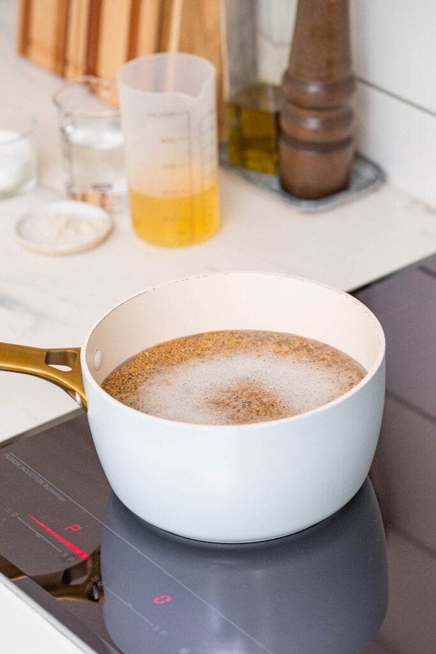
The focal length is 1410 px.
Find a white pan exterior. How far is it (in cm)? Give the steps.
Position in the image: (248, 453)
Endpoints: (91, 430), (382, 393)
Size in pixels = sqrt((382 - 91)^2 + (430 - 393)^2) = 293 px
Actual size ≈ 17.5 cm
Depth = focal length * actual size / size in pixels = 1410 * 17.5 / 293 = 84.2 cm
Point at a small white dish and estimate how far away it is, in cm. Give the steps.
Position in the image: (63, 227)
Endpoints: (16, 233), (111, 222)
Size in pixels = sqrt((111 - 16)^2 + (233 - 222)^2) = 96 px
Actual size ≈ 8.4 cm
Depth = focal length * actual size / size in pixels = 1410 * 8.4 / 96 = 123.4 cm
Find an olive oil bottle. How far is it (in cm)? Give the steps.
Position in the image: (255, 128)
Endpoints: (251, 169), (259, 82)
Size in pixels = sqrt((259 - 251)^2 + (169 - 82)^2) = 87 px
Actual size ≈ 8.0 cm
Depth = focal length * actual size / size in pixels = 1410 * 8.0 / 87 = 129.7 cm
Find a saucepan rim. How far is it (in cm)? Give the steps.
Position in the image: (250, 425)
Endpoints: (83, 366), (383, 349)
Size in pixels = sqrt((383 - 83)^2 + (366 - 349)^2) = 300 px
Actual size ≈ 17.7 cm
Depth = focal length * actual size / size in pixels = 1410 * 17.7 / 300 = 83.2 cm
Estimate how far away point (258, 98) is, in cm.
128.2
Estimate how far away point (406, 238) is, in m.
1.199
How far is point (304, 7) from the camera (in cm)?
115.1
